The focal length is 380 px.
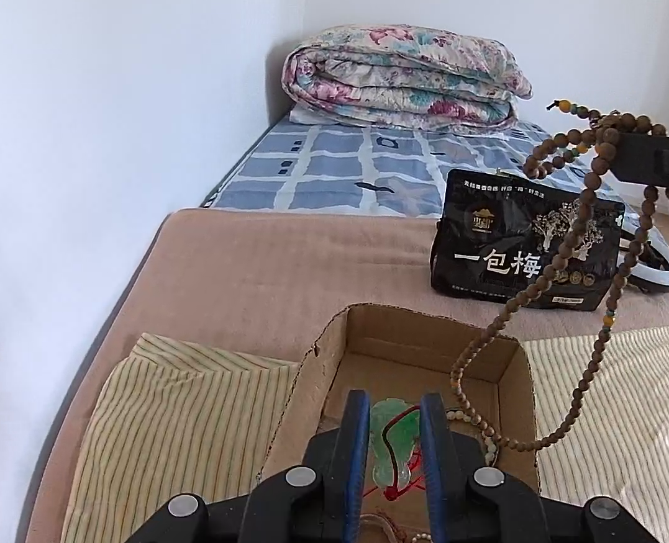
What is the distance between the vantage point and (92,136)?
35.1cm

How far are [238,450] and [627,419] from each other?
1.238 ft

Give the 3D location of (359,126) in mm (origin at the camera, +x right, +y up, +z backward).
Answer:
(63, 430, -1077)

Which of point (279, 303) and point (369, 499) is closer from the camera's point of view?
point (369, 499)

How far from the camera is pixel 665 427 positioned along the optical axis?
264mm

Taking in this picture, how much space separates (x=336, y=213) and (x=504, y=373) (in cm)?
38.8

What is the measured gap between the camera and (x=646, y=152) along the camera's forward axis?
9.2 centimetres

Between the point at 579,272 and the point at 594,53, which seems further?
the point at 594,53

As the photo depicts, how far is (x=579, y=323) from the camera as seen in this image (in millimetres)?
407

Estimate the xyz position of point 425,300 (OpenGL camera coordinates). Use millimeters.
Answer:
(107, -33, -440)

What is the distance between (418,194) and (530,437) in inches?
20.85

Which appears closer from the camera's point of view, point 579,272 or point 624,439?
point 624,439

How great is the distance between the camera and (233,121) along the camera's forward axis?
2.636 feet

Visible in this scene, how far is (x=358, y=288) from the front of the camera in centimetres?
45.6

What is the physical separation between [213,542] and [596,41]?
1.920 metres

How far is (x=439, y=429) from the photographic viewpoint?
0.092 m

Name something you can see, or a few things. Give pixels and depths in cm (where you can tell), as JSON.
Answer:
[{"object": "necklace", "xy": [589, 288]}, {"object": "shallow cardboard box", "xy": [505, 365], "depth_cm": 31.4}, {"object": "folded floral quilt", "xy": [403, 77], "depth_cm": 100.4}, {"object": "green jade pendant", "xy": [394, 434], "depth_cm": 11.3}, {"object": "black snack bag", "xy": [527, 238], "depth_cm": 40.8}]

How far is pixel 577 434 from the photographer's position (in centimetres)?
28.0
